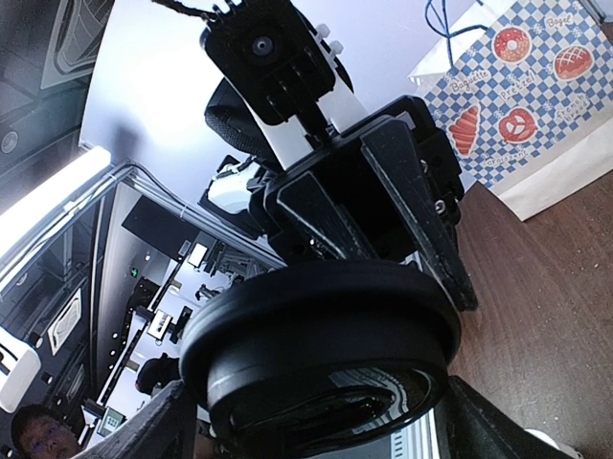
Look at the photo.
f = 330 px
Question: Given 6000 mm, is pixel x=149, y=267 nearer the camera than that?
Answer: Yep

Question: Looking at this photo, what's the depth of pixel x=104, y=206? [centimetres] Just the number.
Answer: 331.6

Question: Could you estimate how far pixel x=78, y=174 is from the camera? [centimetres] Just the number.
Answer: 62.2

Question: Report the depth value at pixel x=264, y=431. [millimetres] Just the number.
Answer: 78

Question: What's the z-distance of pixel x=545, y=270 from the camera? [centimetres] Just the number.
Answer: 38.1

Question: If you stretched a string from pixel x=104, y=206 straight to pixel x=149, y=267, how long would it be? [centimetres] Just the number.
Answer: 103.3

